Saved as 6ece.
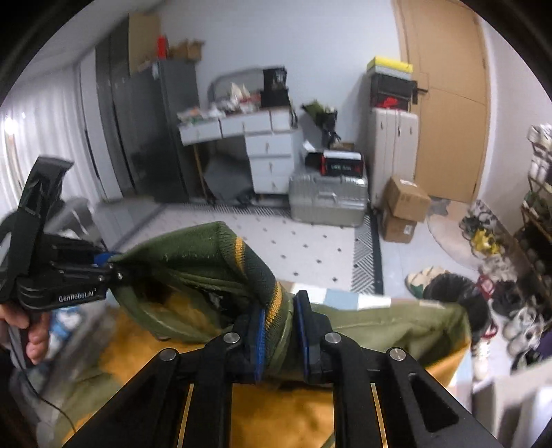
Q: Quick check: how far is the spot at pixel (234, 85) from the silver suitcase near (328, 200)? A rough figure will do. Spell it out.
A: one hundred seventeen centimetres
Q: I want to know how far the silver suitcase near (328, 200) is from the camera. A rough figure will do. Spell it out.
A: one hundred fourteen centimetres
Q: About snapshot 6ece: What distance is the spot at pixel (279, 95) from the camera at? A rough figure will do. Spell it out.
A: one hundred fifteen centimetres
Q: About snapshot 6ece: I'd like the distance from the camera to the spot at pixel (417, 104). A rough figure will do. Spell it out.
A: one hundred fifteen centimetres
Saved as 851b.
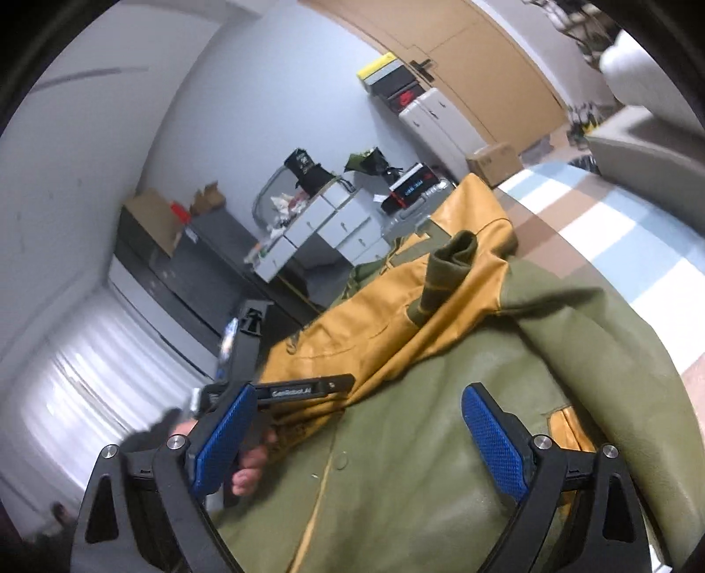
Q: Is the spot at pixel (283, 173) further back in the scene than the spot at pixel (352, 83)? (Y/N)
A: Y
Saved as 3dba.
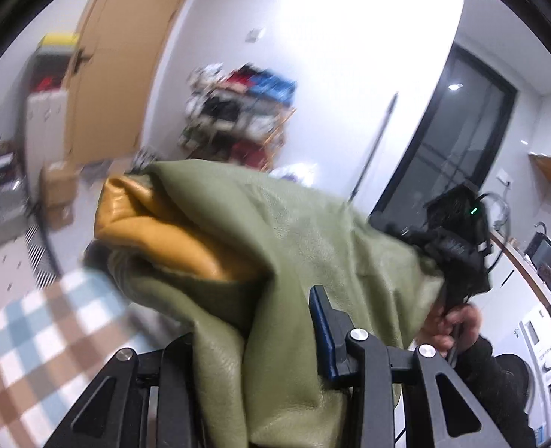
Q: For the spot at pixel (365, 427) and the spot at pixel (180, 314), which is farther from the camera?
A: the spot at pixel (180, 314)
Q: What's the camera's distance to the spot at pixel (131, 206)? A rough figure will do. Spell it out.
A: nine centimetres
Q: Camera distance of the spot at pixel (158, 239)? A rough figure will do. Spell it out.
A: eight centimetres
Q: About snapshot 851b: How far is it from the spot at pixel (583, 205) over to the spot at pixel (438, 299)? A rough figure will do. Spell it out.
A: fifteen centimetres
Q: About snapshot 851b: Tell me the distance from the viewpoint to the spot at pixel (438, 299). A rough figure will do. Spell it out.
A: eighteen centimetres
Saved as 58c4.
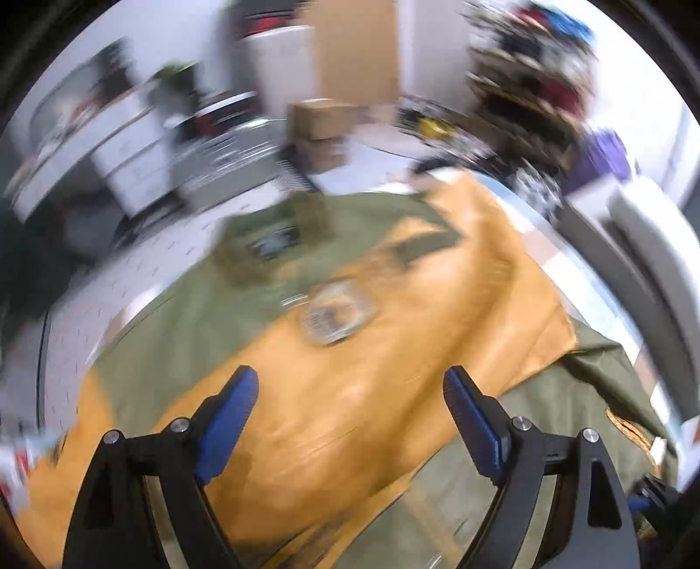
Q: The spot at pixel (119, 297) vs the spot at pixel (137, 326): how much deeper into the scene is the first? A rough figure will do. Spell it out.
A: fifty-nine centimetres
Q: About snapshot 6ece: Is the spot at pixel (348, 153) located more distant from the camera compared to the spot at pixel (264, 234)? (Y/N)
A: N
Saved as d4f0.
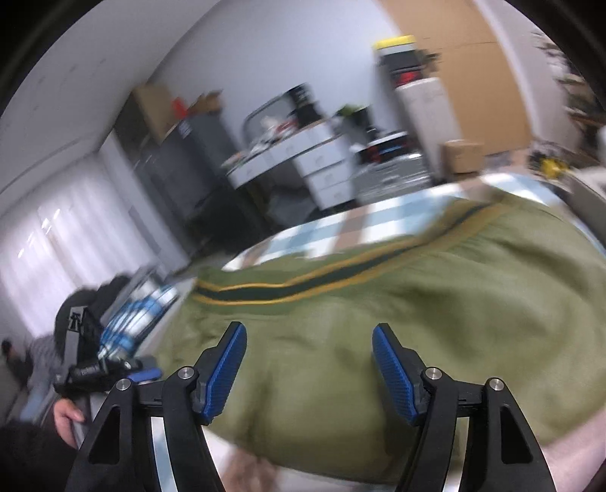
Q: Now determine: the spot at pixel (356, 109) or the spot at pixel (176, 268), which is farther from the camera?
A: the spot at pixel (176, 268)
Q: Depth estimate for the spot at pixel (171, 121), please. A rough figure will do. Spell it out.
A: one hundred sixty-eight centimetres
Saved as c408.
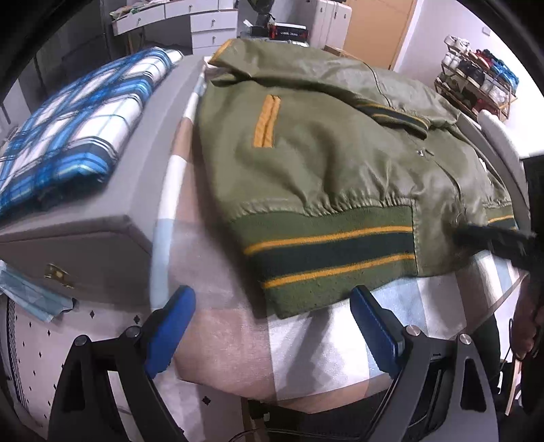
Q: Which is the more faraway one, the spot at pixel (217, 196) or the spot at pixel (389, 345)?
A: the spot at pixel (217, 196)
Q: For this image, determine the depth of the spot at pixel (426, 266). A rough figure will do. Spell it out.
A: fourteen centimetres
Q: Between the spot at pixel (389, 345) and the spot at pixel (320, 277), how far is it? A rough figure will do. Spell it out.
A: six centimetres
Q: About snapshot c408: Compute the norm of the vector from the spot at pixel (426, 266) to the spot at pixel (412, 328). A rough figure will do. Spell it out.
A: ten centimetres
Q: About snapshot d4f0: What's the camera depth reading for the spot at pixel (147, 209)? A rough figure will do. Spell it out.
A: two hundred seventeen centimetres
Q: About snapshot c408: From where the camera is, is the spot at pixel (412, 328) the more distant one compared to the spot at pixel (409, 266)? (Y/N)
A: N
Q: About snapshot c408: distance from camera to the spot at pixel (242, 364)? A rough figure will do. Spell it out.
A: eleven centimetres
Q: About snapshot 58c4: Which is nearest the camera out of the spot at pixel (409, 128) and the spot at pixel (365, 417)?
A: the spot at pixel (365, 417)
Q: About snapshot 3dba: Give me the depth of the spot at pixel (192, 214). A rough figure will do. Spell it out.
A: nine centimetres
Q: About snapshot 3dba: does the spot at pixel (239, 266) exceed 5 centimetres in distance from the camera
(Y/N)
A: Y
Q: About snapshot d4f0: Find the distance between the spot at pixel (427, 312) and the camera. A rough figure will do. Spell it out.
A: fourteen centimetres
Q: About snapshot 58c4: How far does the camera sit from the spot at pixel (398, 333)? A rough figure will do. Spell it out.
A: nineteen centimetres
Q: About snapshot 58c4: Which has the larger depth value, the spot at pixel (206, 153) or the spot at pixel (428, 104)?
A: the spot at pixel (428, 104)
